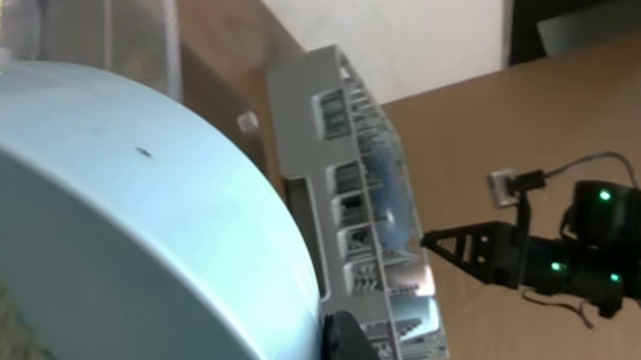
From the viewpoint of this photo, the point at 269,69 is 67.8 cm away.
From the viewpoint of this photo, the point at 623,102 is 105.4 cm away.
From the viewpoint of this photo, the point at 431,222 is 113.1 cm away.
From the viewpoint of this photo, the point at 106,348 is 13.5 cm away.
